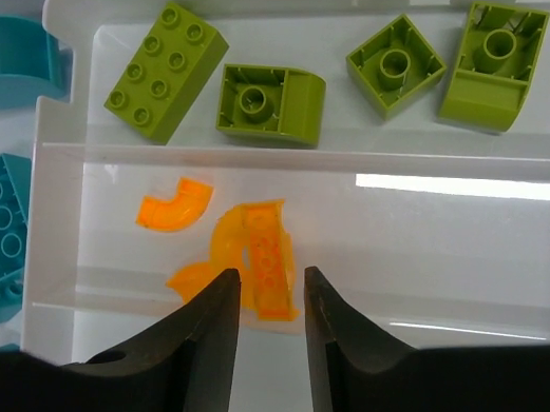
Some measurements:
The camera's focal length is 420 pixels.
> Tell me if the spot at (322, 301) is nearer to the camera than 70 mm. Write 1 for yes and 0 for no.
0
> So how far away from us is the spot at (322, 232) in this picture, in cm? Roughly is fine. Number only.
21
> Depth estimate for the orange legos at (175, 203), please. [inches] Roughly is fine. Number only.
9
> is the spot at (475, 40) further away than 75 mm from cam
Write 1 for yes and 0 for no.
1
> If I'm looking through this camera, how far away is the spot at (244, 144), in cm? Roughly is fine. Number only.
22
